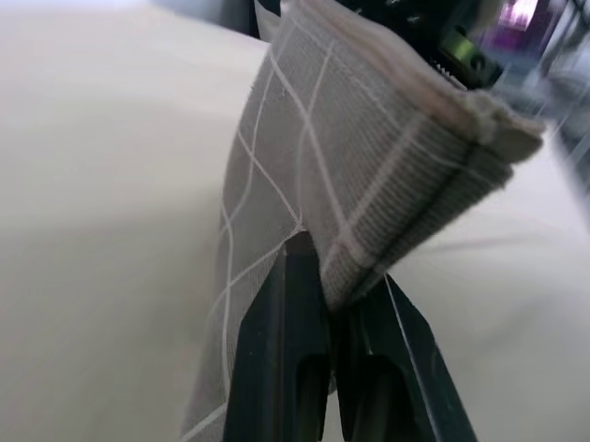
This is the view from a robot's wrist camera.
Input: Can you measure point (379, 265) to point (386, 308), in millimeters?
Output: ~7mm
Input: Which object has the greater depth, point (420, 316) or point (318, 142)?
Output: Point (318, 142) is farther.
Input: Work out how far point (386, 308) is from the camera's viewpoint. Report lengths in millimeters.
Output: Roughly 63mm.
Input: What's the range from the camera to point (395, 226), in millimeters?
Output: Estimated at 63mm.
